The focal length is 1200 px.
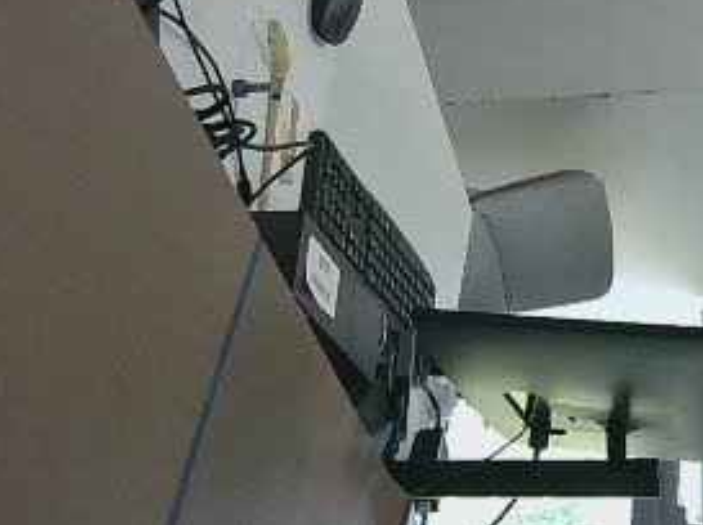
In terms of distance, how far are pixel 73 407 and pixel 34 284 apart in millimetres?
71

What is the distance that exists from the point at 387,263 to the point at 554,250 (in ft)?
3.79

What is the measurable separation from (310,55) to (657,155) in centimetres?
144.6

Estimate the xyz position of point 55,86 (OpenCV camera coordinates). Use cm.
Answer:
(-14.8, -8.9, 61.6)

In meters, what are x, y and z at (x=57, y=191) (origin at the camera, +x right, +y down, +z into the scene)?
(-0.147, -0.036, 0.617)

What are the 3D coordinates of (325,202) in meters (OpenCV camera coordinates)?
(-0.025, -0.061, 1.209)

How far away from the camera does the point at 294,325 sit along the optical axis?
906mm

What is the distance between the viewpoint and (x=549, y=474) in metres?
1.25

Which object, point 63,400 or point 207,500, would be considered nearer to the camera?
point 63,400

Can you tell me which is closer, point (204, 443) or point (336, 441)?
point (204, 443)

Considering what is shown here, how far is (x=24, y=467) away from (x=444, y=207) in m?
1.16

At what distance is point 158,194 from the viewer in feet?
2.35

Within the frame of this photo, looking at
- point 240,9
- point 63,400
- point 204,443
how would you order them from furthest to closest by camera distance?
point 240,9 → point 204,443 → point 63,400

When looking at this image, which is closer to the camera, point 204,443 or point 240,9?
point 204,443

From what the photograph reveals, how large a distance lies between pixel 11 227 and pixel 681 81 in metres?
1.98

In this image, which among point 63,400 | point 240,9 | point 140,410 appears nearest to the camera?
point 63,400

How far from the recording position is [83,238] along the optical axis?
636 millimetres

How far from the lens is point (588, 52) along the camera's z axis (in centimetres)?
245.0

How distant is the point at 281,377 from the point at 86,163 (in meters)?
0.29

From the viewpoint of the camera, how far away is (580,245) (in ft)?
8.06

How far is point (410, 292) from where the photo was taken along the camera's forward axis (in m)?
1.47

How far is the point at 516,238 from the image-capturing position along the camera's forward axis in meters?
2.45

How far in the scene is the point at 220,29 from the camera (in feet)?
3.40
